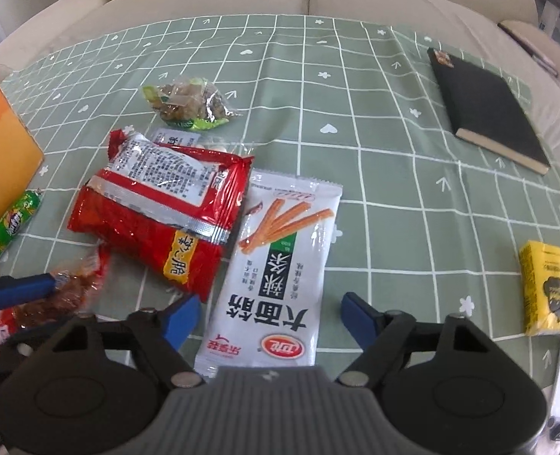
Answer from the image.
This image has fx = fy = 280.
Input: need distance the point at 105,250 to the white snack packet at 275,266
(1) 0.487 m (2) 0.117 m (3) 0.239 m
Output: (2) 0.117 m
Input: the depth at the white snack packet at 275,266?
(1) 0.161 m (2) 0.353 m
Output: (1) 0.161 m
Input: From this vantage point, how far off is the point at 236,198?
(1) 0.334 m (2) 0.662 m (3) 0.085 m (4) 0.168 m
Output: (4) 0.168 m
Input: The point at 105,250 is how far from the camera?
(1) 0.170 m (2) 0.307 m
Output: (1) 0.170 m
